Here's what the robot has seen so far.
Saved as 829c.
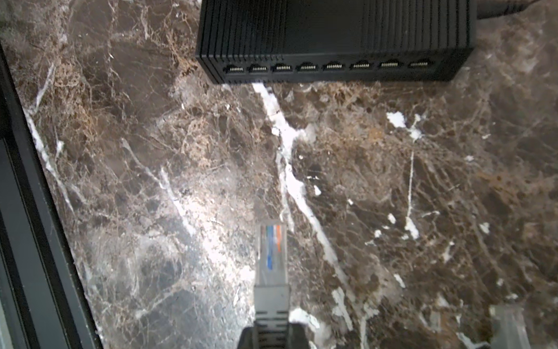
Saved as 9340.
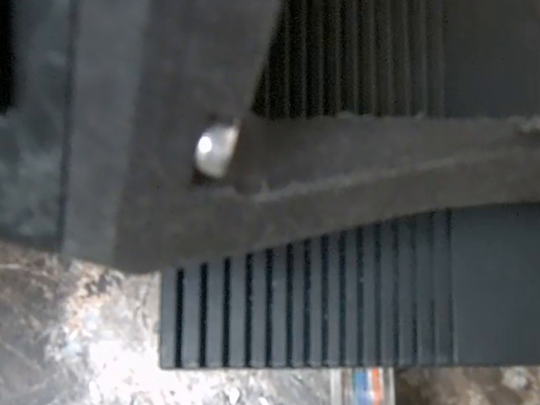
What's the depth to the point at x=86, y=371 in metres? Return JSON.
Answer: {"estimate_m": 0.128}
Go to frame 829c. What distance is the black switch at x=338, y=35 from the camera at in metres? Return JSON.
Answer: {"estimate_m": 0.139}
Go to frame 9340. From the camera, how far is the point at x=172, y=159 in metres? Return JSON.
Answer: {"estimate_m": 0.059}
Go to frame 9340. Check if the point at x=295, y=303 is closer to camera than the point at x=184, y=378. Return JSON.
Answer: {"estimate": true}
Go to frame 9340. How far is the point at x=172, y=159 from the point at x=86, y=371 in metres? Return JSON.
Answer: {"estimate_m": 0.086}
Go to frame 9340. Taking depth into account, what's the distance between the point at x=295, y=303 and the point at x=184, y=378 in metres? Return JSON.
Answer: {"estimate_m": 0.044}
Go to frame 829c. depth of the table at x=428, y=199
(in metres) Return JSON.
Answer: {"estimate_m": 0.141}
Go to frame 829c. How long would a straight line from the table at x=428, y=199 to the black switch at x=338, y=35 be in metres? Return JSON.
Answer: {"estimate_m": 0.092}
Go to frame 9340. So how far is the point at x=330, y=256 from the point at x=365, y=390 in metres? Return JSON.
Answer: {"estimate_m": 0.025}
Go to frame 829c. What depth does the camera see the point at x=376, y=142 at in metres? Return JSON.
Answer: {"estimate_m": 0.151}
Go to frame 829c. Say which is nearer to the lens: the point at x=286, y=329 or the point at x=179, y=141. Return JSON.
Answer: {"estimate": "point at x=286, y=329"}
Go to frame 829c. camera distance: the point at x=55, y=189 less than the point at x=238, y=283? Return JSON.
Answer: {"estimate": false}
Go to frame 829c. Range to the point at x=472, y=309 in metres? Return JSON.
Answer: {"estimate_m": 0.128}
